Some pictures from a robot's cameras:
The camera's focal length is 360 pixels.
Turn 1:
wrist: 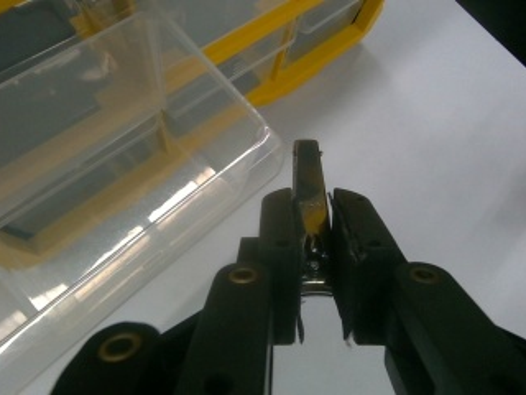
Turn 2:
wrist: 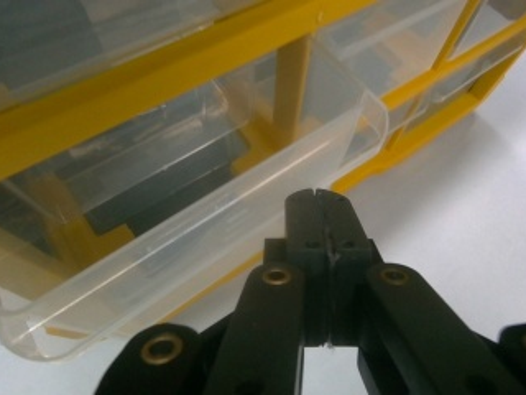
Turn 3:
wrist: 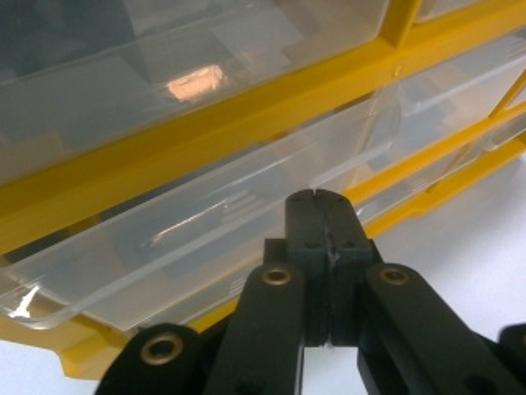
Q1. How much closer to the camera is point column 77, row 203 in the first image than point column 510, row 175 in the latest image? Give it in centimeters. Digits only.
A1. 6.7

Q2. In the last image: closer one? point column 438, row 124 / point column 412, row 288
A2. point column 412, row 288

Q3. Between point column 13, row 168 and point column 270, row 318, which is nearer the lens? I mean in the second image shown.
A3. point column 270, row 318

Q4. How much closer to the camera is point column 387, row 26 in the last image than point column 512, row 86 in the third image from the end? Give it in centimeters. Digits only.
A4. 32.0

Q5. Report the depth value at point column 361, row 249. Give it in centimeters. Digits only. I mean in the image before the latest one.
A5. 7.8

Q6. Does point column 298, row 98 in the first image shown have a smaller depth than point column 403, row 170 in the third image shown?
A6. no

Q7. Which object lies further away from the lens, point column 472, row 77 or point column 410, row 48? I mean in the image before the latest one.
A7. point column 472, row 77

